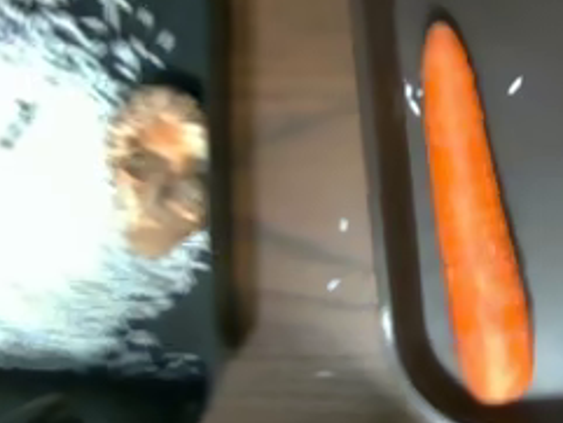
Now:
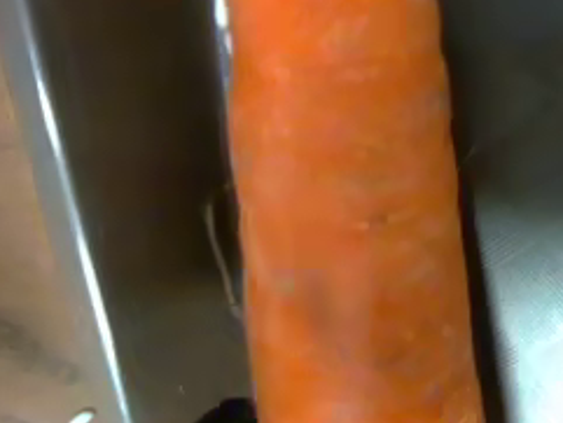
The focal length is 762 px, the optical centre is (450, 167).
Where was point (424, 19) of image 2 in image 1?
[470, 83]
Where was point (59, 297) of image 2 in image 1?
[336, 224]
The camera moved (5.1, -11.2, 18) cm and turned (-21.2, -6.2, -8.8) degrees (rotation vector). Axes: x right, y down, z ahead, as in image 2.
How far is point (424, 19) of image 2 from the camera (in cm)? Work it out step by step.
Same point in image 1: (470, 83)
Lens distortion: small
With the camera's turn undone = (470, 83) rotated by (21.2, 6.2, 8.8) degrees = (599, -219)
Parallax in y = -219 - 19 = -238 px
Pixels from centre = -219 - 167 = -386 px
Depth = (focal length * move down - pixels from centre * move ahead) / parallax = (762 * (-11.2) - (-386) * 18) / (-238) = (-8534.4 - (-6948)) / (-238) = -1586.4 / (-238) = 6.7 cm
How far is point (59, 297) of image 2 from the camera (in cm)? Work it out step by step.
Same point in image 1: (336, 224)
Lens distortion: small
With the camera's turn undone = (336, 224) rotated by (21.2, 6.2, 8.8) degrees = (431, -76)
Parallax in y = -76 - 297 = -373 px
Pixels from centre = -76 - 167 = -243 px
Depth = (focal length * move down - pixels from centre * move ahead) / parallax = (762 * (-11.2) - (-243) * 18) / (-373) = (-8534.4 - (-4374)) / (-373) = -4160.4 / (-373) = 11.2 cm
